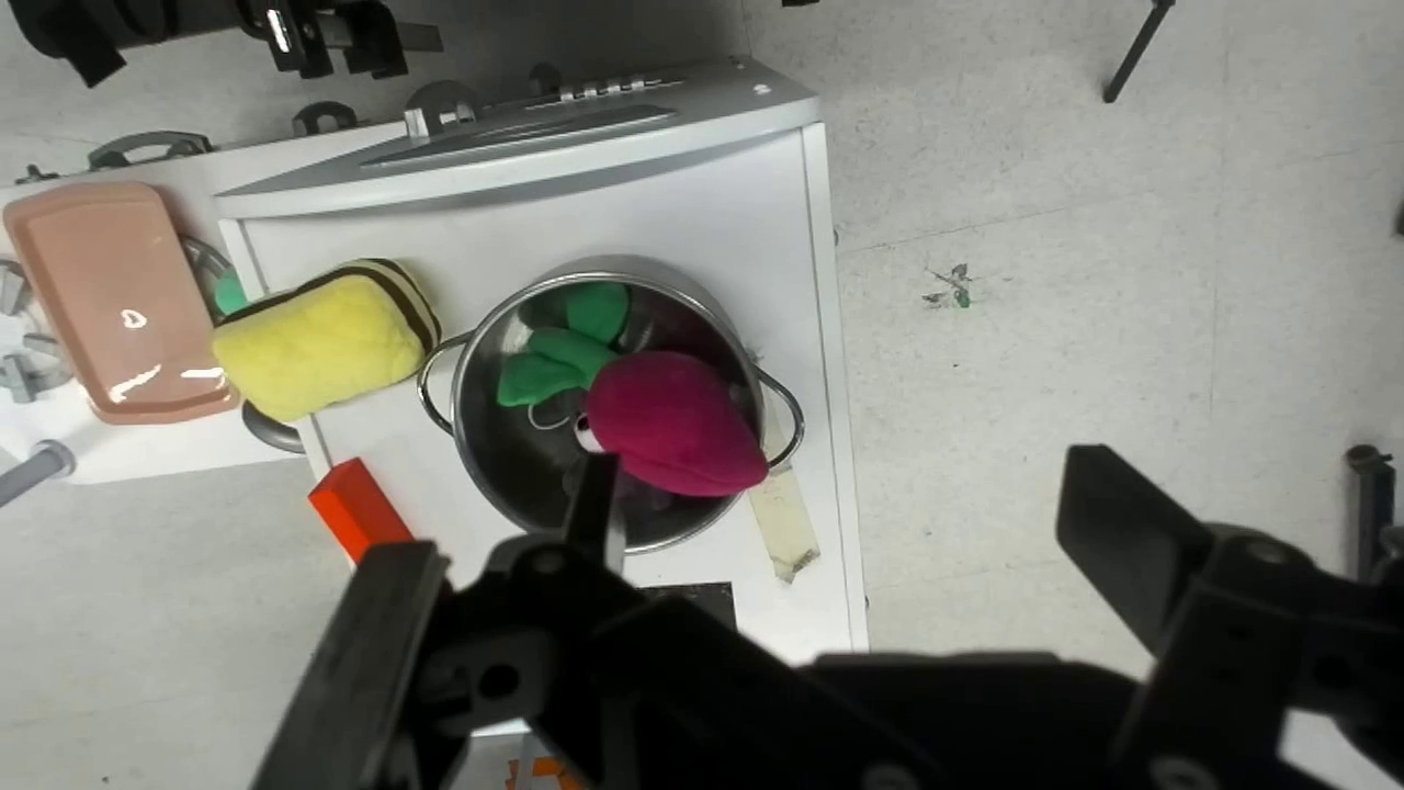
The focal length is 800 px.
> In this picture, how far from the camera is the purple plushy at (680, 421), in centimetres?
29.2 cm, roughly.
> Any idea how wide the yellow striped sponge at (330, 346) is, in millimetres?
48 mm wide.
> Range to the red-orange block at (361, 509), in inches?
I'd say 14.6 in.
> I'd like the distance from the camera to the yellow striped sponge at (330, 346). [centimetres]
Roughly 30.8 cm.
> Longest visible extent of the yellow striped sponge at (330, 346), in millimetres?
83 mm, roughly.
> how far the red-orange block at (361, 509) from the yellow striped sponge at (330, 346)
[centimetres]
Around 9.7 cm, point to point.
